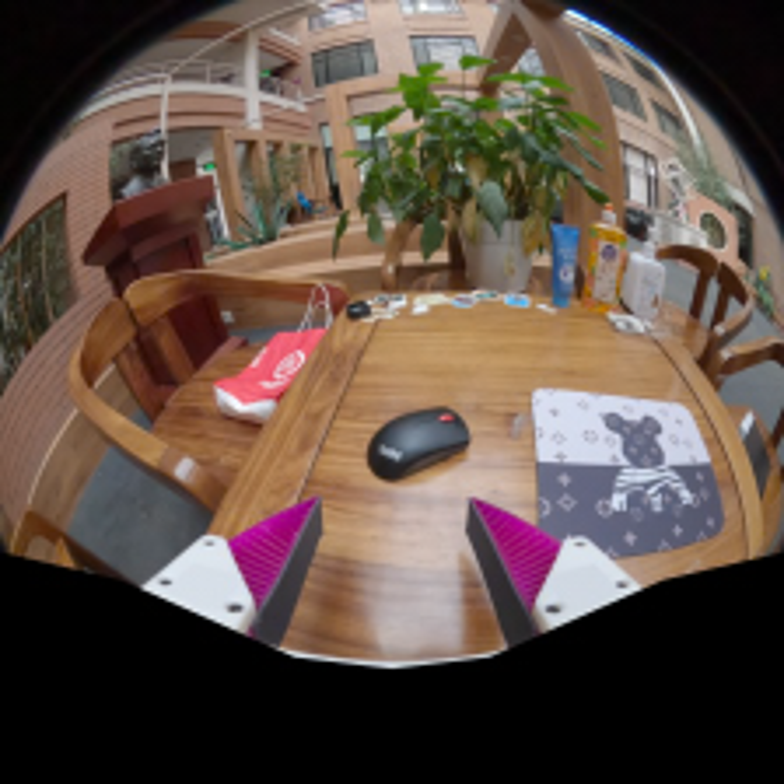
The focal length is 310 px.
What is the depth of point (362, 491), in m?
0.259
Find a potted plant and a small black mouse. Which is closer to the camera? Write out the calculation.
Potted plant: pixel (516, 201), depth ≈ 78.1 cm
Small black mouse: pixel (411, 442), depth ≈ 26.6 cm
Depths: 26.6 < 78.1
Closer to the camera: small black mouse
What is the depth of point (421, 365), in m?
0.401
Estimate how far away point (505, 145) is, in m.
0.653
